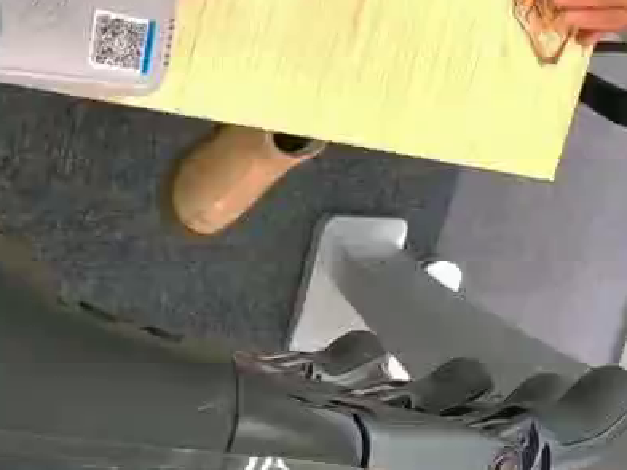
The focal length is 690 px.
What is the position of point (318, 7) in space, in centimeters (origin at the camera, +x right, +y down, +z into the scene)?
(0.4, -12.8, 39.1)

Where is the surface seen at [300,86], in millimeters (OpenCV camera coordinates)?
(-6, -85, 403)

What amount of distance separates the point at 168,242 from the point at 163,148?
7.14 inches

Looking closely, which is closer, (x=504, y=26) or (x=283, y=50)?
(x=283, y=50)

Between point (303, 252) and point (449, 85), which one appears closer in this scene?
point (449, 85)

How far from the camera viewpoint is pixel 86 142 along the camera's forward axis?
3.848 ft

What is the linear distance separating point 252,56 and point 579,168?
7.302ft

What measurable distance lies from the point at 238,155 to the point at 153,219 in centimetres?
20.0

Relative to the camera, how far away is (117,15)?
0.292 meters

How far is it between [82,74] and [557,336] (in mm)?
2699

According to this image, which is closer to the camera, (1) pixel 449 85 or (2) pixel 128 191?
(1) pixel 449 85

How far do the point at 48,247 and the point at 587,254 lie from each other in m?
2.084

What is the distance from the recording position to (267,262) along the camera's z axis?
4.986 feet

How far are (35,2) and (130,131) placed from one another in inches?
37.94

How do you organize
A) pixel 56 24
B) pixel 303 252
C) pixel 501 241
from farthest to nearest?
pixel 501 241
pixel 303 252
pixel 56 24

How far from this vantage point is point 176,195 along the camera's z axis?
128.7cm

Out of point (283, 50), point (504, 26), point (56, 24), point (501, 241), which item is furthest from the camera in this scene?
point (501, 241)

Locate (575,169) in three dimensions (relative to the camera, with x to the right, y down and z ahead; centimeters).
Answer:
(93.3, -23.4, 234.6)

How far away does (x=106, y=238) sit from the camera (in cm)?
125.7

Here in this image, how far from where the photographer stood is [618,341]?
3.257 metres

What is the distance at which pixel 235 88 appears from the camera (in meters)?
0.375

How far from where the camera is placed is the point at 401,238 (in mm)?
1732

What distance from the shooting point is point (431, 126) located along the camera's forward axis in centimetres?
49.3
